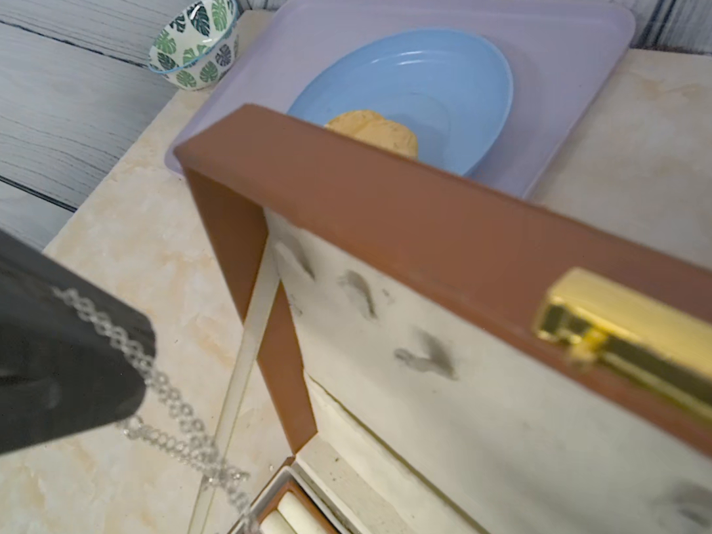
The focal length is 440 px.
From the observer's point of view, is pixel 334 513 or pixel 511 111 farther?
pixel 511 111

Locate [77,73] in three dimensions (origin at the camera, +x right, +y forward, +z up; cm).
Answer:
(-34.2, 51.9, 21.9)

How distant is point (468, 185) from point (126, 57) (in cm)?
61.2

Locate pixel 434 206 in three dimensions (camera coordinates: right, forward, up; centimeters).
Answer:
(1.4, 8.8, 1.0)

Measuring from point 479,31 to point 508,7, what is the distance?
0.087 feet

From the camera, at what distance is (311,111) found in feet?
1.422

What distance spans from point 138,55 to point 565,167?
52.0cm

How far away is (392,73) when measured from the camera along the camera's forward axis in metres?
0.433

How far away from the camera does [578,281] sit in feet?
0.217

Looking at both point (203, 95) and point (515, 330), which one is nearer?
point (515, 330)

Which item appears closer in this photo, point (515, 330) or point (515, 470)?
point (515, 330)

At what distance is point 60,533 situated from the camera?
0.299 metres

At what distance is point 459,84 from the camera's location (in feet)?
1.320

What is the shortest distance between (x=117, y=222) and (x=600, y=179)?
455 millimetres

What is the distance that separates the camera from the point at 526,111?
372mm

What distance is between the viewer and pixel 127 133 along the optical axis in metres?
0.581

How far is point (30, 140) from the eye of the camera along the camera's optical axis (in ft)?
1.639
